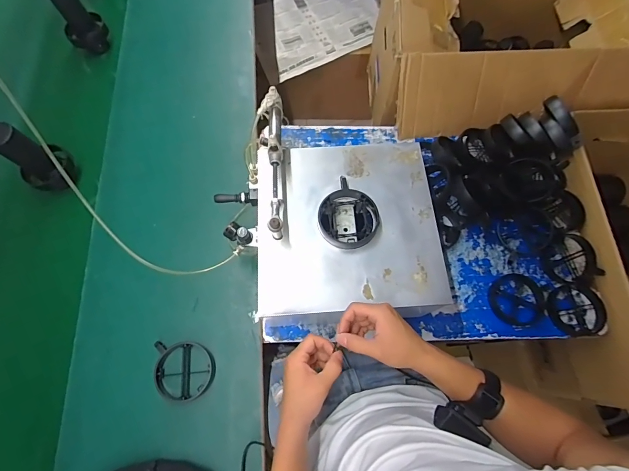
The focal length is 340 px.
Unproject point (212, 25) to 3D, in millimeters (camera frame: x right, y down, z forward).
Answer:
(-270, -559, 907)

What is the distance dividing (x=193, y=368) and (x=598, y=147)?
3.966ft

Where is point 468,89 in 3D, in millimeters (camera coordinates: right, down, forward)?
(350, -332, 776)

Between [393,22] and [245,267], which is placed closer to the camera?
[245,267]

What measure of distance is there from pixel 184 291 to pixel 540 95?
91.1 cm

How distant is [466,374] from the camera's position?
444 millimetres

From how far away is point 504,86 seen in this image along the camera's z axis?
775 millimetres

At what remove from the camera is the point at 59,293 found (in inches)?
31.02

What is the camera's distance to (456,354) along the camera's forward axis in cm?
133.6

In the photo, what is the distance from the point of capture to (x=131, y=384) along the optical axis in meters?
0.607

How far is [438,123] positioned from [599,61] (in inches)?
14.46

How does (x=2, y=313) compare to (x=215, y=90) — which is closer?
(x=2, y=313)

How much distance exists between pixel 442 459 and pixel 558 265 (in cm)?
53.6

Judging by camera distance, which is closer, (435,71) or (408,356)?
(408,356)

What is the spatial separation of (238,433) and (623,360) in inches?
29.22

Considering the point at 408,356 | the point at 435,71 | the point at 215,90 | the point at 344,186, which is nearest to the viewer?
the point at 408,356

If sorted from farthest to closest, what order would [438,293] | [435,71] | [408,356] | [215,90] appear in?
[215,90] → [435,71] → [438,293] → [408,356]

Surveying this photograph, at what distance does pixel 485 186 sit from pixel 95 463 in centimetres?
87.9

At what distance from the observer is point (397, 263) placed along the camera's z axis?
552 millimetres

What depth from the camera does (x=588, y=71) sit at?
781 mm

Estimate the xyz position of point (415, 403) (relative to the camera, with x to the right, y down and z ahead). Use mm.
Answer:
(156, 261, 530)

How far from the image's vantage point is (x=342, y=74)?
1.516 metres

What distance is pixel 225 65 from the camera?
0.871 m
